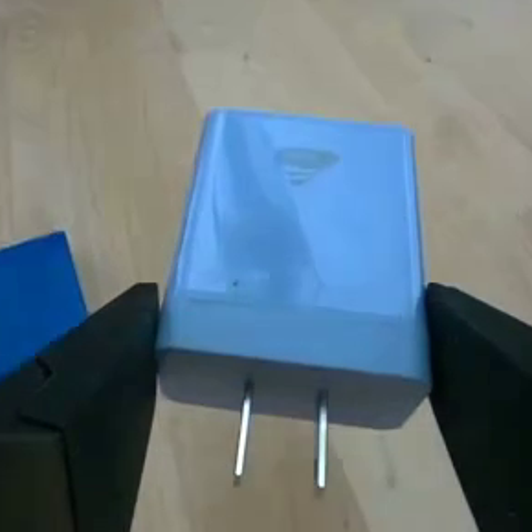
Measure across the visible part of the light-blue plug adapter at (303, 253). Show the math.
Actual size ≈ 5.8 cm
Opposite edges: (288, 418), (316, 118)
Apparent size = √((316 - 288)² + (418 - 118)²) = 301 px
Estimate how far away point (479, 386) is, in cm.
8.1
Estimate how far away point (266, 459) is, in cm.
17.8
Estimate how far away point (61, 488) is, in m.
0.060
